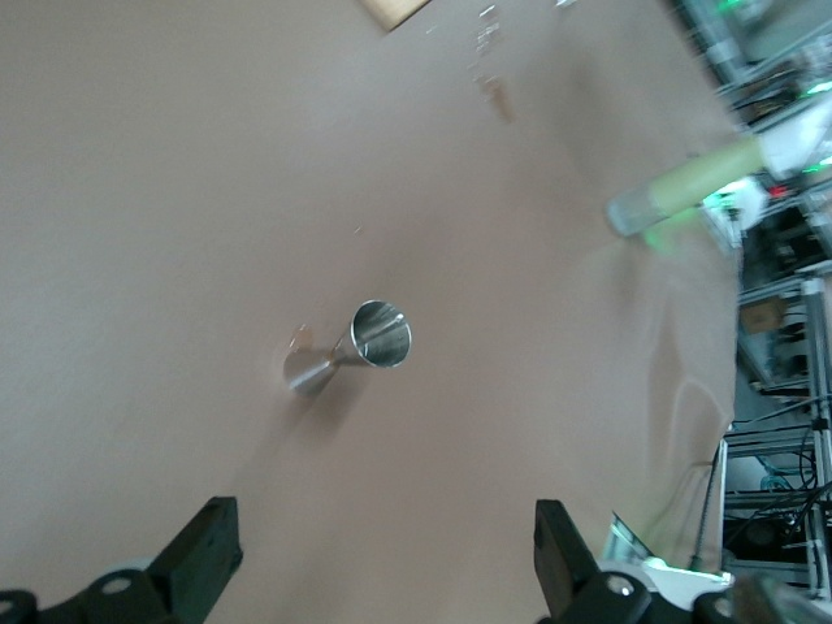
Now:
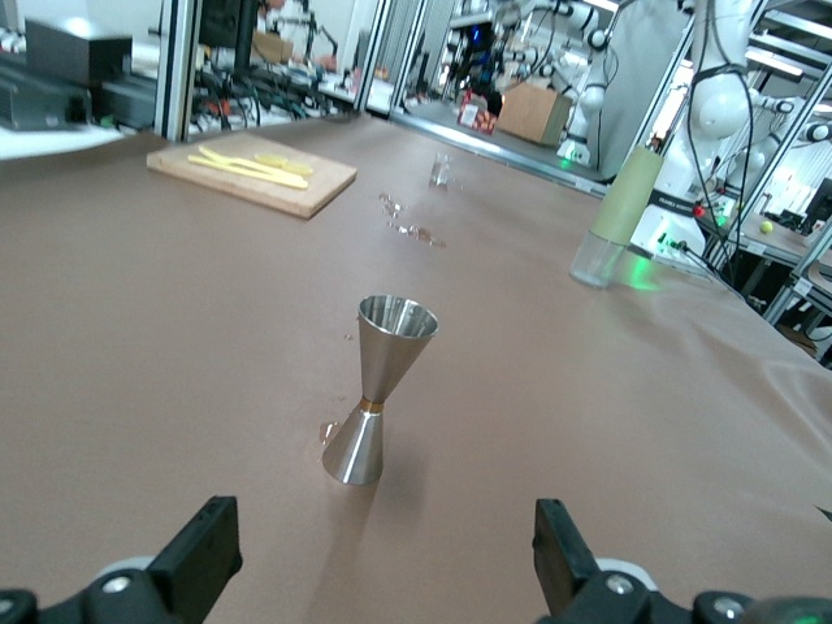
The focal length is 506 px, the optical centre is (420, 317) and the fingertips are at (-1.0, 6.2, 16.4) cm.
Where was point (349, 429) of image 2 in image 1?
[311, 360]
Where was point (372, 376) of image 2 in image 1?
[341, 358]
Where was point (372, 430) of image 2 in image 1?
[327, 372]
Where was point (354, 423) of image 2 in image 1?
[316, 360]
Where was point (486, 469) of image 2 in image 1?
[401, 411]
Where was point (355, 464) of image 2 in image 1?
[305, 382]
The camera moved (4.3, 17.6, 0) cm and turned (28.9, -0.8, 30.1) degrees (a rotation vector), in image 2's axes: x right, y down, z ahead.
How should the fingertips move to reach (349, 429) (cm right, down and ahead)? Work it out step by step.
Match in image 1: (311, 360)
Lens distortion: small
Corrected for the turn = (311, 360) rotated by (-28.9, 0.8, -30.1) degrees = (416, 705)
Shift in y = 705 - 429 = 276 px
Pixels from centre = 705 - 317 = 388 px
Depth = (focal length · move down - pixels from centre · move ahead) / shift = (506 · 17.6 - 388 · 0) / 276 = (8905.6 - 0) / 276 = 8905.6 / 276 = 32.3 cm
Right of the camera = (x - centre x) · depth / focal length = (349 - 420) · 32.3 / 506 = -4.5 cm
Down from the camera = (y - centre y) · depth / focal length = (429 - 317) · 32.3 / 506 = 7.1 cm
From the fingertips = (right, down, depth) - fingertips = (-4.5, 7.1, 32.3) - (-1.0, 6.2, 16.4) = (-3.5, 0.9, 15.9) cm
Between the fingers? no
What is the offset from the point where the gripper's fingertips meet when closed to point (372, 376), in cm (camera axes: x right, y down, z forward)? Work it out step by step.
Match in image 1: (341, 358)
Lens distortion: small
Corrected for the turn = (341, 358) rotated by (-28.9, 0.8, -30.1) degrees = (446, 682)
Shift in y = 682 - 376 = 306 px
Pixels from centre = 682 - 317 = 365 px
Depth = (focal length · move down - pixels from centre · move ahead) / shift = (506 · 17.6 - 365 · 0) / 306 = (8905.6 - 0) / 306 = 8905.6 / 306 = 29.1 cm
Right of the camera = (x - centre x) · depth / focal length = (372 - 420) · 29.1 / 506 = -2.8 cm
Down from the camera = (y - centre y) · depth / focal length = (376 - 317) · 29.1 / 506 = 3.4 cm
From the fingertips = (right, down, depth) - fingertips = (-2.8, 3.4, 29.1) - (-1.0, 6.2, 16.4) = (-1.8, -2.8, 12.7) cm
Between the fingers? no
